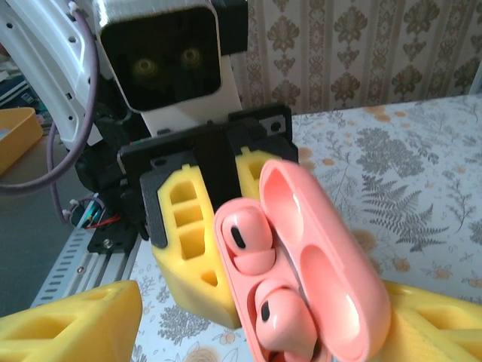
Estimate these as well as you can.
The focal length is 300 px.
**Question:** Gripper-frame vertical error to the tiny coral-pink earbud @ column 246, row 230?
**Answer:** 0.020m up

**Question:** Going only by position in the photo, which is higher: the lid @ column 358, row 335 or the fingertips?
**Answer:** the fingertips

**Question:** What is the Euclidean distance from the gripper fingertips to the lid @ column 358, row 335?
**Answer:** approx. 0.037m

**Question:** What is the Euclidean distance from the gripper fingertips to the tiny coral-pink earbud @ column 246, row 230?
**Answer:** approx. 0.021m

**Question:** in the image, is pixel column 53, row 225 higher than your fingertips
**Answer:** yes

